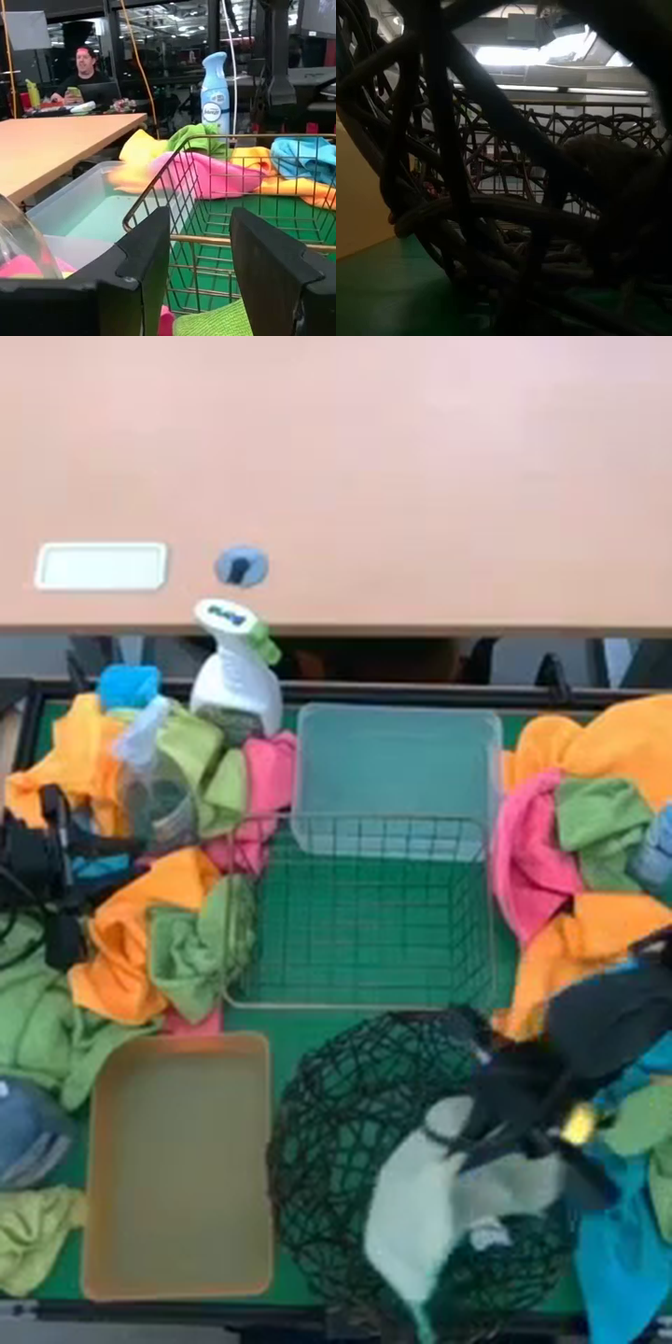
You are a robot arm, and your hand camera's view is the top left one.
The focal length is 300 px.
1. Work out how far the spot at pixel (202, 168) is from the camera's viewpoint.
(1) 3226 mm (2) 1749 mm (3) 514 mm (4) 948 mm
3
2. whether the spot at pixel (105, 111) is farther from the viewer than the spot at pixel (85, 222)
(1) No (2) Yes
2
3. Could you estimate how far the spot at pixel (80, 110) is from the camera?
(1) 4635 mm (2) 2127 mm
2
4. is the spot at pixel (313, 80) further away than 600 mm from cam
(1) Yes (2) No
1
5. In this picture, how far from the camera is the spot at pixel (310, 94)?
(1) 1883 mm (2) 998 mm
2
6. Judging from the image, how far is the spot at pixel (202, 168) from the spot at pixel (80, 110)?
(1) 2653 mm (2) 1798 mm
2
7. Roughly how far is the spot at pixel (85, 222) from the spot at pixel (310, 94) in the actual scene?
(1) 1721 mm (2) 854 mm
2
